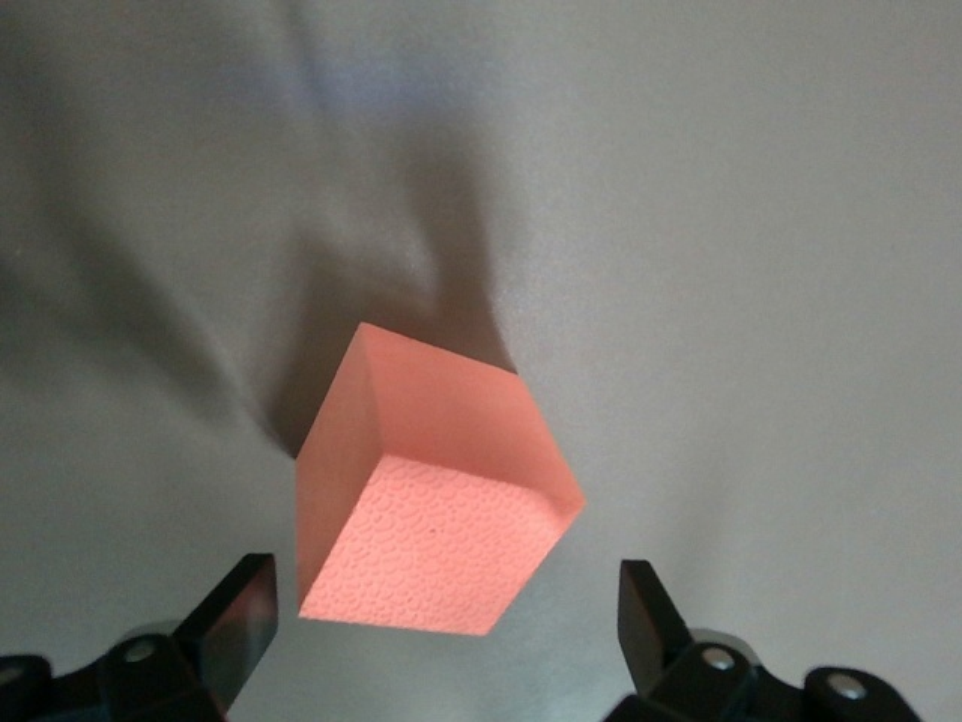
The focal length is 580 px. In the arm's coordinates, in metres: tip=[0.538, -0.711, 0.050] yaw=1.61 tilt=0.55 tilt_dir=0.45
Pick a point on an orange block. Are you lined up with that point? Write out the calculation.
Orange block: at (439, 492)
Going straight down, the gripper lands at: (449, 587)
Gap right in the image ≈ -0.001 m
Gap up in the image ≈ 0.040 m
Image right, in the arm's axes = (cos(yaw), sin(yaw)) = (cos(1.61), sin(1.61)) = (-0.039, 0.999)
Image up, in the arm's axes = (-sin(yaw), cos(yaw)) = (-0.999, -0.039)
Move = gap right × image right + gap up × image up = -0.001 × (-0.039, 0.999) + 0.040 × (-0.999, -0.039) = (-0.040, -0.003) m
New position = tip + move = (0.538, -0.711) + (-0.040, -0.003) = (0.498, -0.714) m
Distance to move = √((-0.040)² + (-0.003)²) = 0.040 m
Lined up (within 0.02 m)? 0.040 ≥ 0.02, so no
